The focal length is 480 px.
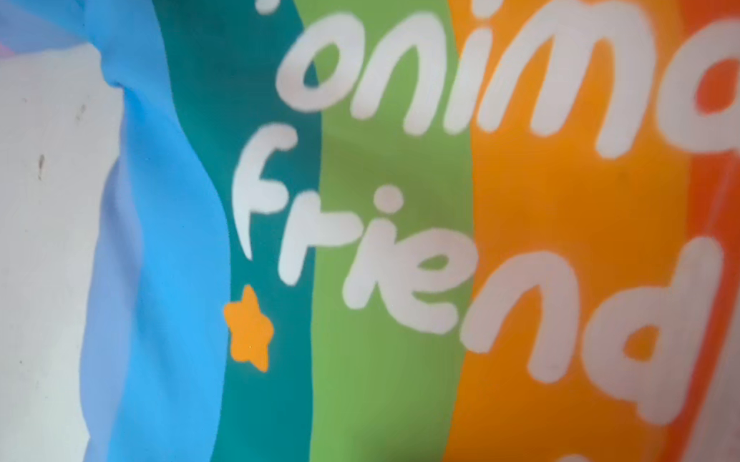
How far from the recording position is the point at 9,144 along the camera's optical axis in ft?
0.716

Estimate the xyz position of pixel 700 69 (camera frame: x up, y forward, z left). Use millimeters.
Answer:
(25, 100, -57)

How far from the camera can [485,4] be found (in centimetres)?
11.5

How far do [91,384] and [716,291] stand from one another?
192 millimetres

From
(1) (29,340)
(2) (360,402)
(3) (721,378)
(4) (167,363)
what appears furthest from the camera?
(1) (29,340)

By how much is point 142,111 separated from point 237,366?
79mm

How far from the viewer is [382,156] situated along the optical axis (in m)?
0.120

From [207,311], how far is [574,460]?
0.100m

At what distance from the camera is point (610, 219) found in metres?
0.103

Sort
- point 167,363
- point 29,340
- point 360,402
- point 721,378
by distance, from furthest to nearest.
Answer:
point 29,340 > point 167,363 > point 360,402 > point 721,378

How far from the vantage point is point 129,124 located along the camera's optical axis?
15.1cm

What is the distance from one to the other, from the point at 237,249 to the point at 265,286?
1.3cm

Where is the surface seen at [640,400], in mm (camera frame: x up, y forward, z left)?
(-32, 100, -52)

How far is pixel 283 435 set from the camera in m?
0.128

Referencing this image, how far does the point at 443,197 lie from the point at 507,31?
0.034m

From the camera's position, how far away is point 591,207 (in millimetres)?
104

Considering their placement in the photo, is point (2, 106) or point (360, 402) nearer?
point (360, 402)

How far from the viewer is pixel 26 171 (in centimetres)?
21.0

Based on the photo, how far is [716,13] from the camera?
10.0 centimetres

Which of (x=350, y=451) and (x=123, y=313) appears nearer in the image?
(x=350, y=451)

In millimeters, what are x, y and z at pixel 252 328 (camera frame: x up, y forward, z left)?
(-26, 131, 34)

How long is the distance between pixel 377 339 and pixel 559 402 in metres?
0.041

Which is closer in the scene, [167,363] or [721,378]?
[721,378]
